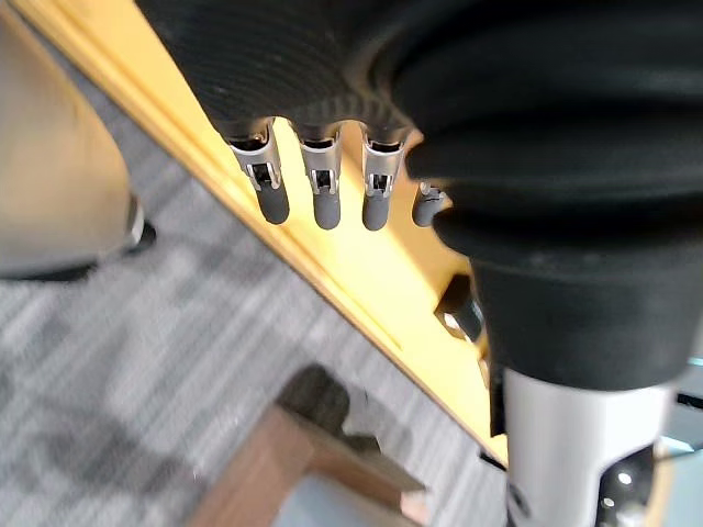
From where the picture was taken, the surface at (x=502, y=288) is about fifty-seven millimetres away.
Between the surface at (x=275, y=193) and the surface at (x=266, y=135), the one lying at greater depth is the surface at (x=275, y=193).
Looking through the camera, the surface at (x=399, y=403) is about eight hundred forty-three millimetres away.
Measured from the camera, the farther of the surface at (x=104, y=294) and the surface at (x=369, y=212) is the surface at (x=104, y=294).
